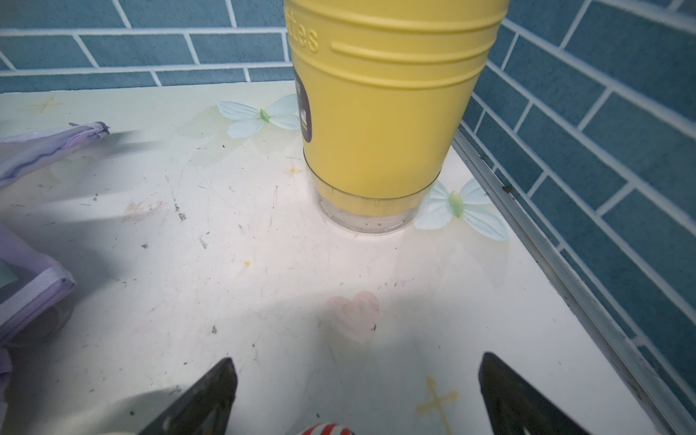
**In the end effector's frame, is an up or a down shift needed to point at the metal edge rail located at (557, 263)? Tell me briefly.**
Move the gripper down.

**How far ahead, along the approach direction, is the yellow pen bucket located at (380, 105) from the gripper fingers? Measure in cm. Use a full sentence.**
The approach-axis offset between the TCP and the yellow pen bucket located at (380, 105) is 6.4 cm.

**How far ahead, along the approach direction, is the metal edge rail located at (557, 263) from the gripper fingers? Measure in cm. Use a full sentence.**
The approach-axis offset between the TCP and the metal edge rail located at (557, 263) is 12.8 cm.

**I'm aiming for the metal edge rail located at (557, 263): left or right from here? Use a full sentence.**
Measured against the claw, the metal edge rail located at (557, 263) lies right.

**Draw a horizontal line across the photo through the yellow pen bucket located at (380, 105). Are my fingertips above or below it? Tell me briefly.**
The fingertips appear below the yellow pen bucket located at (380, 105) in the photo.

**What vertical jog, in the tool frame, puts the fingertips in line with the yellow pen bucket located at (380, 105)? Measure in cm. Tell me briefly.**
Move the gripper 8.3 cm up.

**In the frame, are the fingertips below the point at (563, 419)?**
No.

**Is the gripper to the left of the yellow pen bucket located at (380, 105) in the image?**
yes

